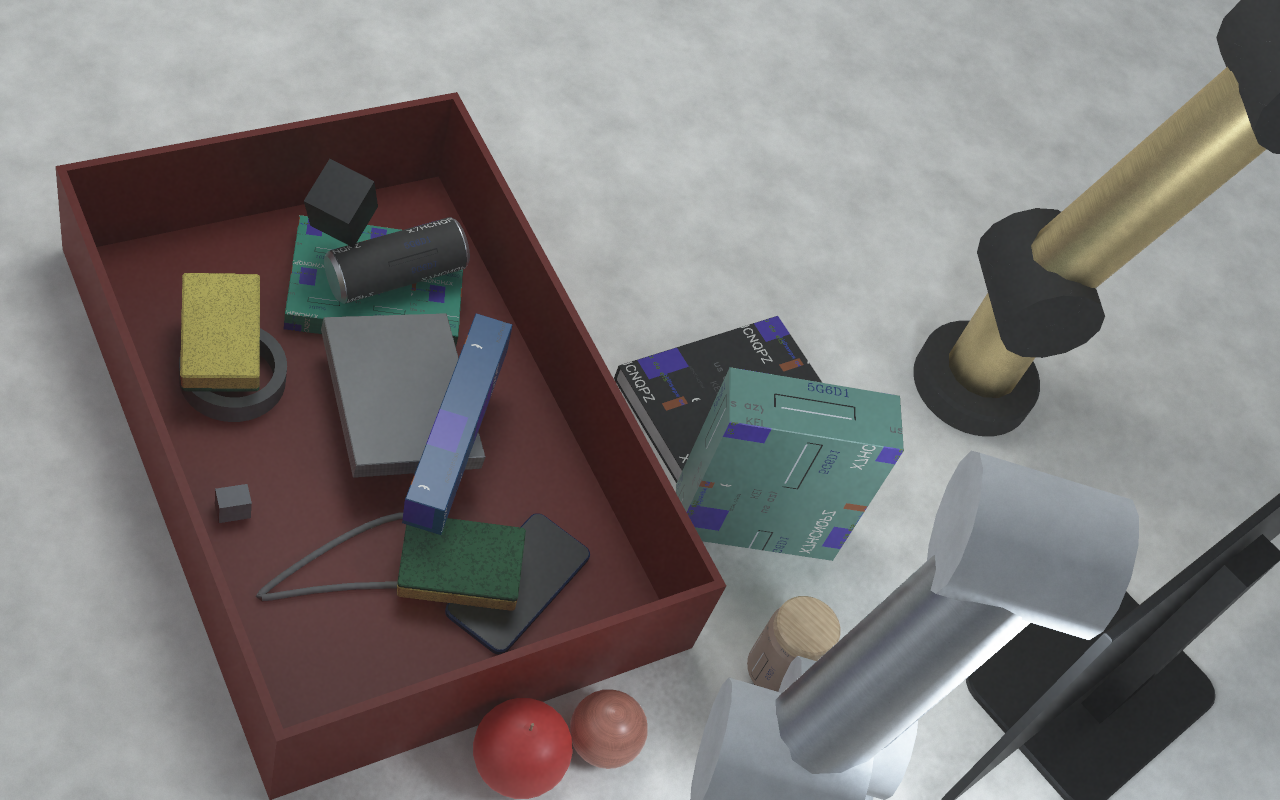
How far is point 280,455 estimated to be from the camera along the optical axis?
153.4 centimetres

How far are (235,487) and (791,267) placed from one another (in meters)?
0.67

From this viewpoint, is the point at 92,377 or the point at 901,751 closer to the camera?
the point at 901,751

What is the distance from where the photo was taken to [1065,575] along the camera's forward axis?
990 mm

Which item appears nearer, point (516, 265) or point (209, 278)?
point (209, 278)

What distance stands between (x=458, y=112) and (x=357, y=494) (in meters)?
0.41

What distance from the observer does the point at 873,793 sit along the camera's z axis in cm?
135.5

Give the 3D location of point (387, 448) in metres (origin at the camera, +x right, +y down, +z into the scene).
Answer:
(-0.227, 0.044, 1.494)

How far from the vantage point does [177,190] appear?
1.61 meters

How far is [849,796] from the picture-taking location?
1084 millimetres

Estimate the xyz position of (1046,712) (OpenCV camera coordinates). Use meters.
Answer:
(0.319, 0.245, 1.301)

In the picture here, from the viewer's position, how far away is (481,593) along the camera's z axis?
145.6 centimetres

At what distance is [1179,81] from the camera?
2.16 metres

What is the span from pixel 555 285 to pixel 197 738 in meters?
0.52

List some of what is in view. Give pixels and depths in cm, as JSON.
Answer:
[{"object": "sponge", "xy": [220, 332], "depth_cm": 151.8}, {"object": "monitor", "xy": [1109, 712], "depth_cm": 154.1}]

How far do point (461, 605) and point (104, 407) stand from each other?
38.0 cm

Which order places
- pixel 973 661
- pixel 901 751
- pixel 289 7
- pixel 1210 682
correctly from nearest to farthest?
pixel 973 661, pixel 901 751, pixel 1210 682, pixel 289 7

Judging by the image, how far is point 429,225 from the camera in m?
1.62
